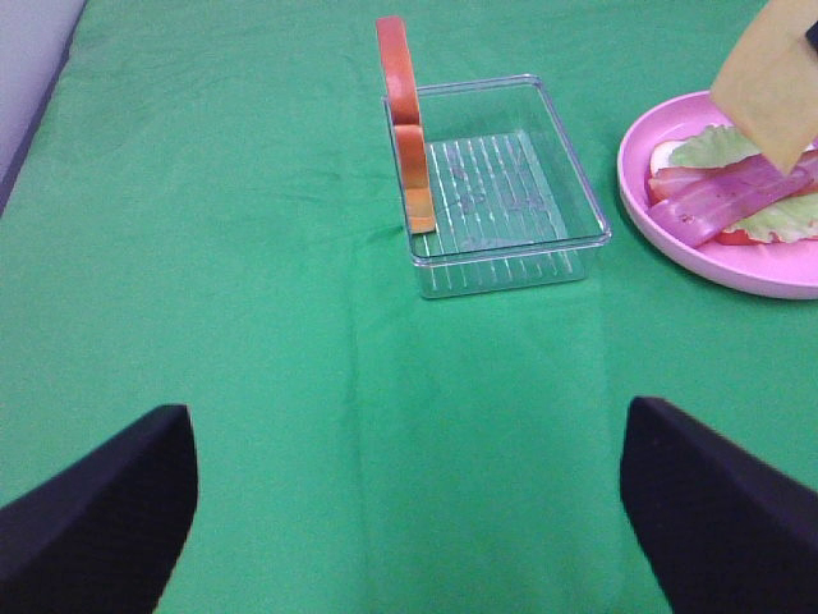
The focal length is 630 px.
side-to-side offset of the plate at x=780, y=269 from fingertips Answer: right: 26.3 centimetres
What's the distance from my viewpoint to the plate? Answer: around 44.1 centimetres
